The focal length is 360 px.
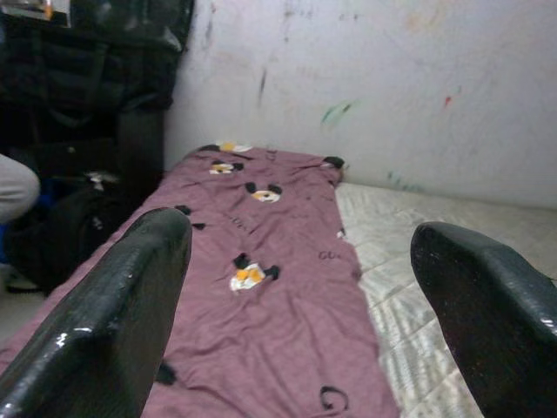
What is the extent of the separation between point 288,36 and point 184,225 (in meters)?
1.33

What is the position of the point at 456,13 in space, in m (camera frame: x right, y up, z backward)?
(0.613, 0.680, -1.218)

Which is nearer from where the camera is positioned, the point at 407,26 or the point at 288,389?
the point at 288,389

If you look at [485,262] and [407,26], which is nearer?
[485,262]

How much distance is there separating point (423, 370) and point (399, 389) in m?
0.07

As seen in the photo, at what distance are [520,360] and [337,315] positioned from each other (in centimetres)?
61.5

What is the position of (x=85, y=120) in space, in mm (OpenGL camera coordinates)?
(-564, 258, -1022)

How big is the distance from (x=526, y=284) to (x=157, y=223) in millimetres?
79

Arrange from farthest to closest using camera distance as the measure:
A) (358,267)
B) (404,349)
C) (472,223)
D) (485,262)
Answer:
(472,223), (358,267), (404,349), (485,262)

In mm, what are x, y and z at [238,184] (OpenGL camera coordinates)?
(-134, 81, -1149)

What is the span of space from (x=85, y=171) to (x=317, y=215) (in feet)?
2.42

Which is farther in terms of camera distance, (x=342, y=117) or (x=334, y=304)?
(x=342, y=117)

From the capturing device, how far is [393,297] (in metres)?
0.77

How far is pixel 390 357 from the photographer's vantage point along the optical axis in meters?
0.61

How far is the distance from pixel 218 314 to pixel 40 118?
0.86m

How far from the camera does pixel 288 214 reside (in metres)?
1.03

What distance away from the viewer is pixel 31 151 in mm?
1064

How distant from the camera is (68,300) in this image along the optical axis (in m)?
0.06

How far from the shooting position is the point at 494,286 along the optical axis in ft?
0.22

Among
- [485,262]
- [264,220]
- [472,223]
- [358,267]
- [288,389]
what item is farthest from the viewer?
[472,223]

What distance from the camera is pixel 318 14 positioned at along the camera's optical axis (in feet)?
4.07

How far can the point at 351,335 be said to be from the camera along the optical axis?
60.2 cm

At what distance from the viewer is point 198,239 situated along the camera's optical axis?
0.86m
